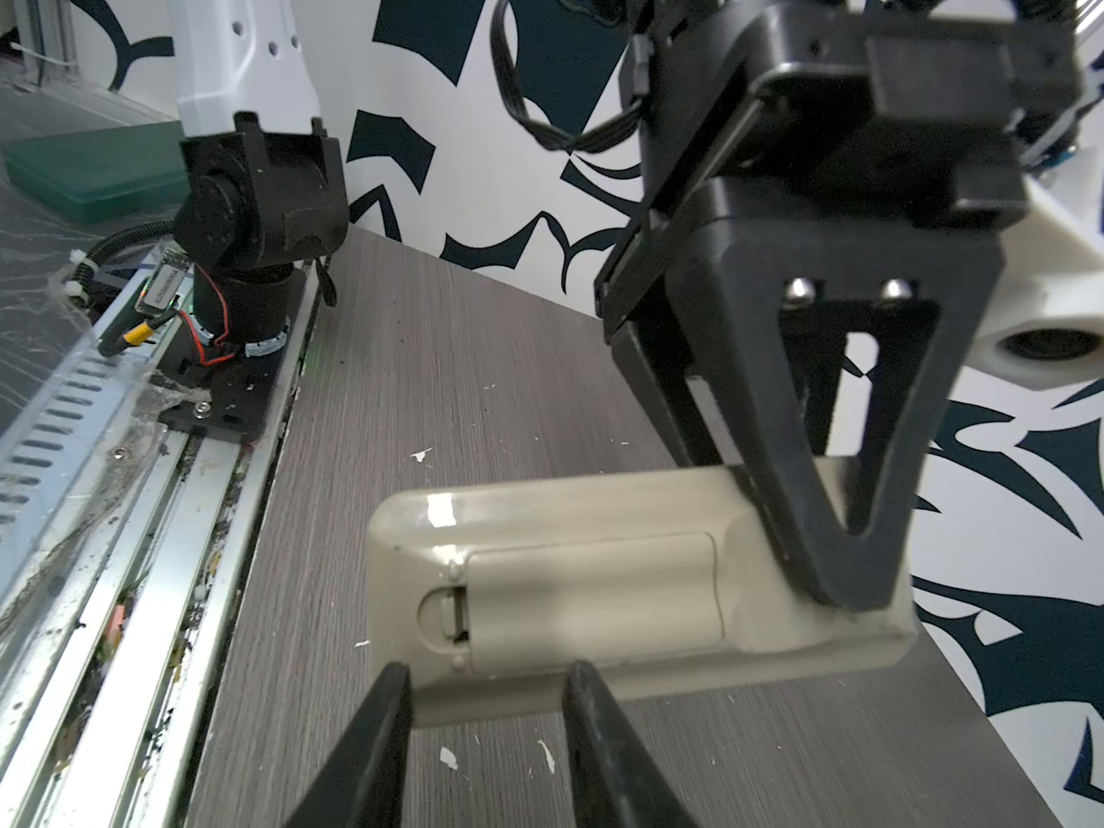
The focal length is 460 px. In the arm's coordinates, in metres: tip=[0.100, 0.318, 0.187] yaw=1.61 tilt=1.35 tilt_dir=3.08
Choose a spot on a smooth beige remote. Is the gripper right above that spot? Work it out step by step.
Smooth beige remote: pixel (575, 595)
Where the gripper would land: (486, 683)
Gap right in the image ≈ 0.013 m
Gap up in the image ≈ 0.012 m
Image right, in the arm's axes = (cos(yaw), sin(yaw)) = (cos(1.61), sin(1.61)) = (-0.039, 0.999)
Image up, in the arm's axes = (-sin(yaw), cos(yaw)) = (-0.999, -0.039)
Move = gap right × image right + gap up × image up = 0.013 × (-0.039, 0.999) + 0.012 × (-0.999, -0.039) = (-0.012, 0.013) m
Goal = tip + move = (0.100, 0.318) + (-0.012, 0.013) = (0.088, 0.331) m
Distance to move = √((-0.012)² + 0.013²) = 0.018 m
Lined up (within 0.02 m)? 0.018 < 0.02, so yes
